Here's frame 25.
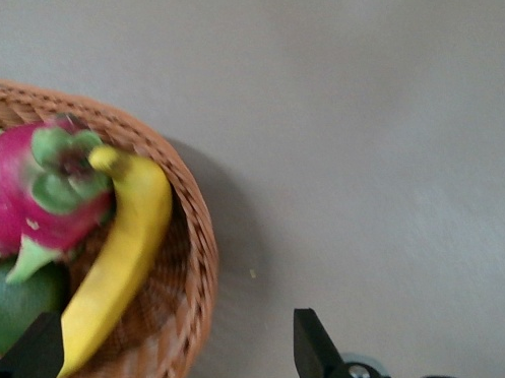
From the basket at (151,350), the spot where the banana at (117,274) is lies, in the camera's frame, 2.6 cm to the left, 5.3 cm up and 0.7 cm forward.
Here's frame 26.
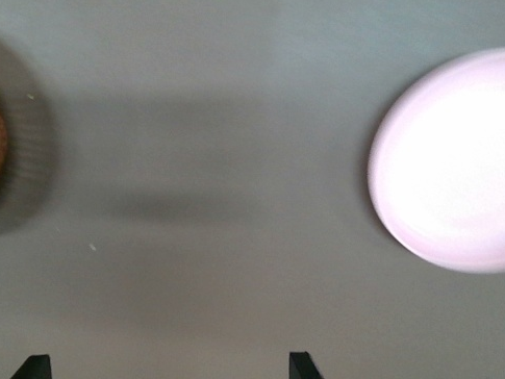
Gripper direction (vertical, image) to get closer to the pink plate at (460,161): up.
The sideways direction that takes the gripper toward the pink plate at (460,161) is right.
